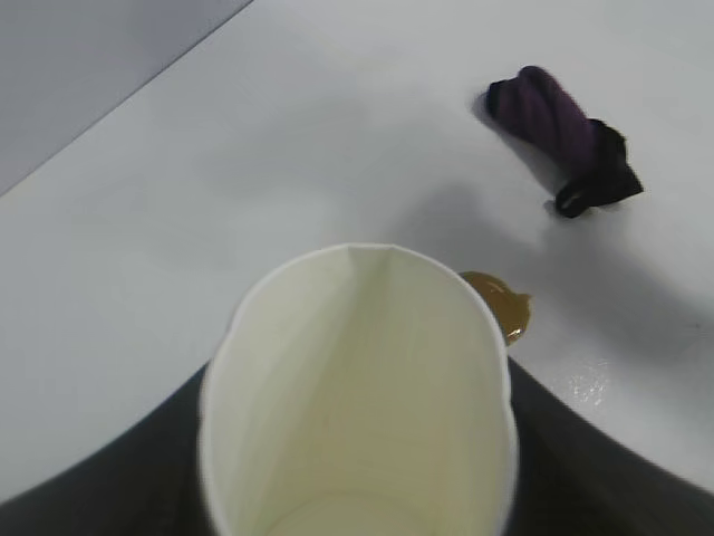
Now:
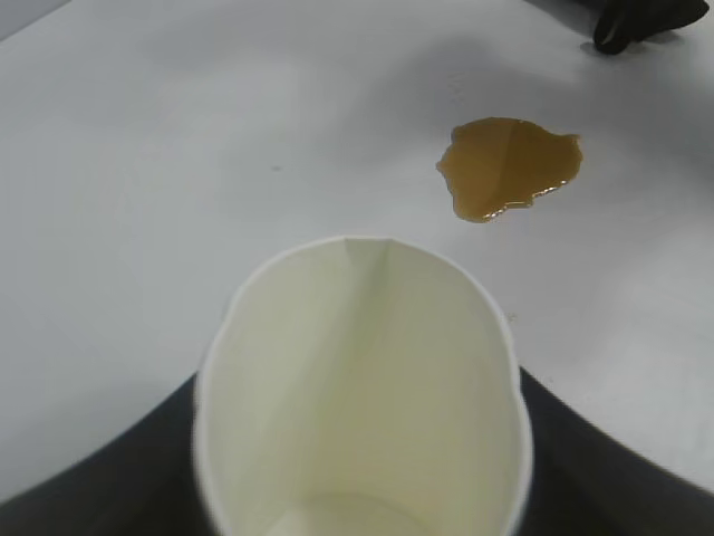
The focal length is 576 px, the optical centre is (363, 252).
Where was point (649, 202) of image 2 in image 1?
[572, 363]
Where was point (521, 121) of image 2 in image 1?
[493, 277]
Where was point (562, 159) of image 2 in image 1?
[517, 313]
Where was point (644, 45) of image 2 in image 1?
[591, 208]
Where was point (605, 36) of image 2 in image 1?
[566, 198]
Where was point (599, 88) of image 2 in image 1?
[553, 249]
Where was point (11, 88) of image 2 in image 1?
[76, 198]
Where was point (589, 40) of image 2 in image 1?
[552, 198]
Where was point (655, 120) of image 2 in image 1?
[588, 285]
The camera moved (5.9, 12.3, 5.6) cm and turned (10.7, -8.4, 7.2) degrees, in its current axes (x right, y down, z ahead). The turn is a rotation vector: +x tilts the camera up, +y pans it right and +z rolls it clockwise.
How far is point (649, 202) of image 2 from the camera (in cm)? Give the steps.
Match in image 1: (572, 363)
Lens distortion: small
With the camera's turn undone = (572, 363) rotated by (-10.7, 8.4, -7.2) degrees = (710, 456)
Parallax in y = 456 - 202 = 254 px
Pixels from centre = 456 - 252 = 204 px
Depth = (focal length * move down - pixels from centre * move ahead) / parallax = (576 * 12.3 - 204 * 5.6) / 254 = (7084.8 - 1142.4) / 254 = 5942.4 / 254 = 23.4 cm
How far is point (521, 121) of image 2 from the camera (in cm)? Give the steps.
Match in image 1: (493, 277)
Lens distortion: small
With the camera's turn undone = (493, 277) rotated by (-10.7, 8.4, -7.2) degrees = (599, 367)
Parallax in y = 367 - 121 = 246 px
Pixels from centre = 367 - 252 = 115 px
Depth = (focal length * move down - pixels from centre * move ahead) / parallax = (576 * 12.3 - 115 * 5.6) / 246 = (7084.8 - 644) / 246 = 6440.8 / 246 = 26.2 cm
